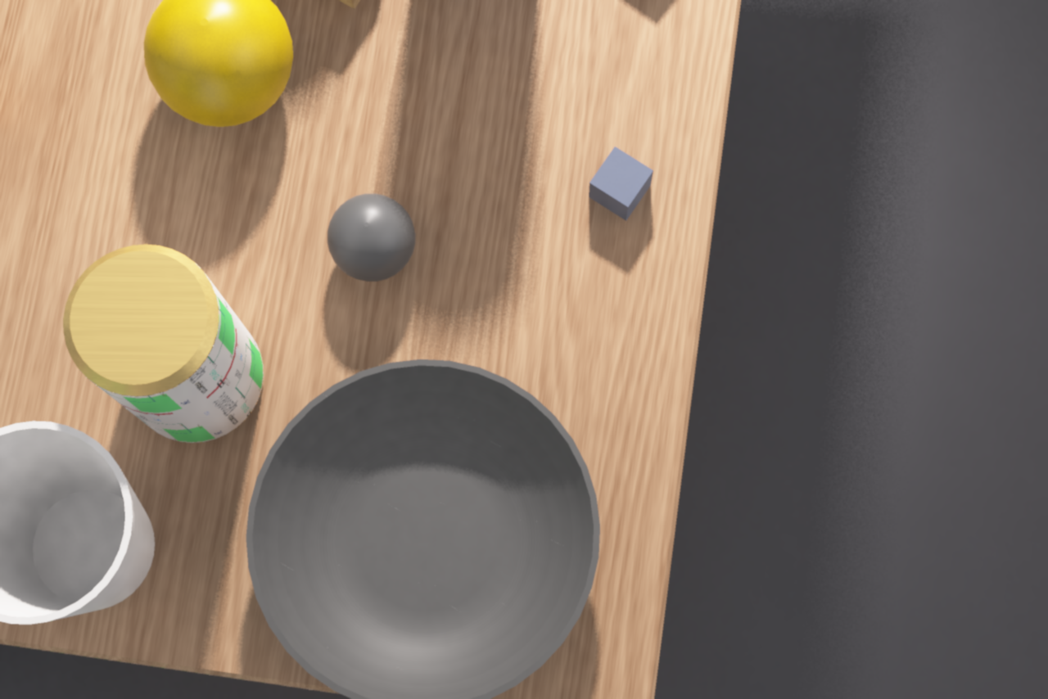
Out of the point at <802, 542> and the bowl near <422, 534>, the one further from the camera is the point at <802, 542>.
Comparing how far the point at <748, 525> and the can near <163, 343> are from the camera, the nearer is the can near <163, 343>.
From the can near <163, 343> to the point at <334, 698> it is 102 cm.
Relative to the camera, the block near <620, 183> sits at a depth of 83 cm.
